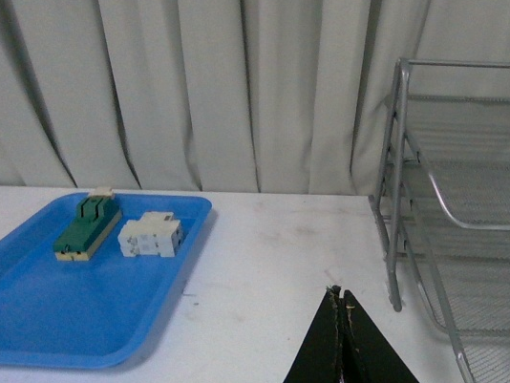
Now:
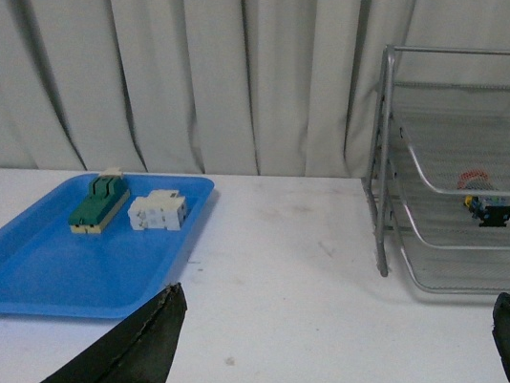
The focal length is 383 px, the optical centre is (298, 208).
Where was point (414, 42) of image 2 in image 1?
[427, 53]
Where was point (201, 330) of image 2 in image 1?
[196, 379]
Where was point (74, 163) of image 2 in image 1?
[63, 179]
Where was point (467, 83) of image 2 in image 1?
[483, 96]
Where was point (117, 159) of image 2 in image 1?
[109, 174]
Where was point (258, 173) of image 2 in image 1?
[258, 190]
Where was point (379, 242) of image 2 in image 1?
[391, 271]
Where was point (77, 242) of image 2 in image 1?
[63, 270]
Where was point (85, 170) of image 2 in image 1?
[75, 187]
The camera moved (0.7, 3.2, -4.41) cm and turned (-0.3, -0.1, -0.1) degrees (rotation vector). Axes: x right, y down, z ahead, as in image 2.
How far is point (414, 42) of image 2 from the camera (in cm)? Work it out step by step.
In image 1: (427, 53)
Lens distortion: small
Corrected for the turn = (427, 53) rotated by (0.3, 0.1, 0.1) degrees = (428, 51)
Parallax in x = 428 - 414 = 14 px
Pixels from centre = 428 - 298 = 130 px
Depth = (focal length · move right - pixels from centre · move ahead) / parallax = (383 · 0.7 - 130 · (-4.41)) / 14 = (268.1 - (-573.3)) / 14 = 841.4 / 14 = 60.1 cm
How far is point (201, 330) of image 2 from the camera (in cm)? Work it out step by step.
In image 1: (196, 379)
Lens distortion: small
Corrected for the turn = (196, 379) rotated by (0.3, 0.1, 0.1) degrees = (197, 376)
Parallax in y = 376 - 330 = 46 px
Pixels from centre = 376 - 208 = 168 px
Depth = (focal length · move down - pixels from centre · move ahead) / parallax = (383 · 3.2 - 168 · (-4.41)) / 46 = (1225.6 - (-740.88)) / 46 = 1966.48 / 46 = 42.7 cm
